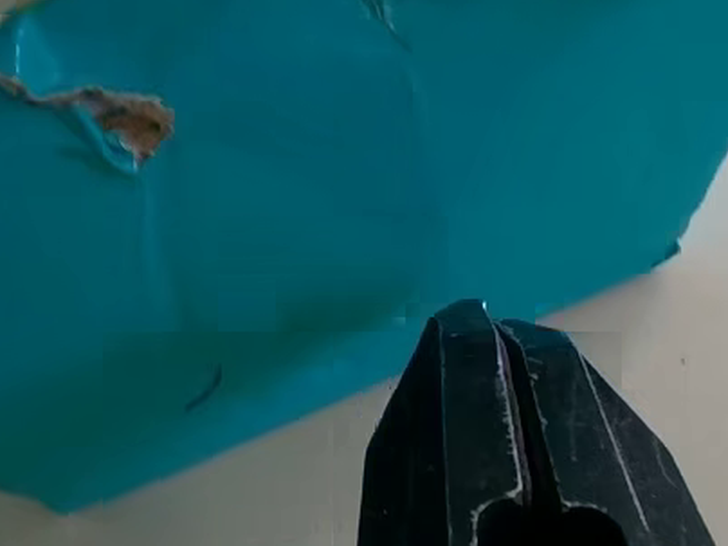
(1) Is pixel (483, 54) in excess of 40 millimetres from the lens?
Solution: yes
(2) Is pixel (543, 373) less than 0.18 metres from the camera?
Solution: yes
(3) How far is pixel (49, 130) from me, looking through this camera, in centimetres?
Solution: 8.2 centimetres
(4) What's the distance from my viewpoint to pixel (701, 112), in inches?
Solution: 4.4 inches
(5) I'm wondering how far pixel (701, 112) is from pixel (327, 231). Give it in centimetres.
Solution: 6.5 centimetres
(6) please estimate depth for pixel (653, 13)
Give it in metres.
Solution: 0.093 metres
